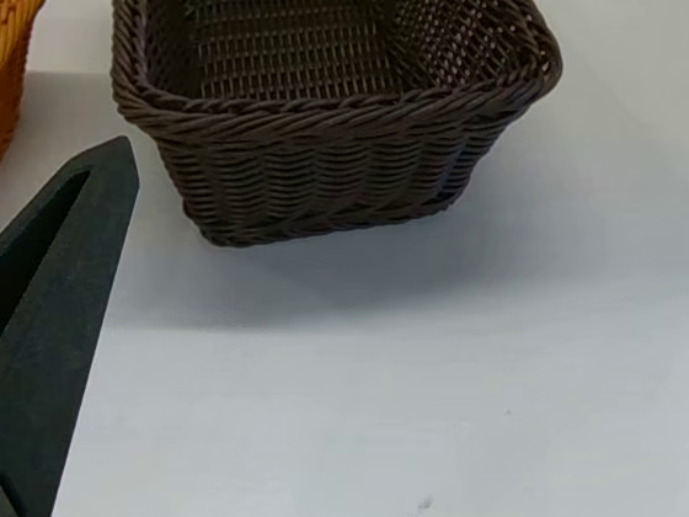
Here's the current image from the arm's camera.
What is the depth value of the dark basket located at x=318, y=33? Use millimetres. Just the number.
528
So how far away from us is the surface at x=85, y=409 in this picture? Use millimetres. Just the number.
323
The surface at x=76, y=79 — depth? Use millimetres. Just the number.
502
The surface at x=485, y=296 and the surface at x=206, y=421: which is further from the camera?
surface at x=485, y=296
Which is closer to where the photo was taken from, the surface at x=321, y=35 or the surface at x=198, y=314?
surface at x=198, y=314
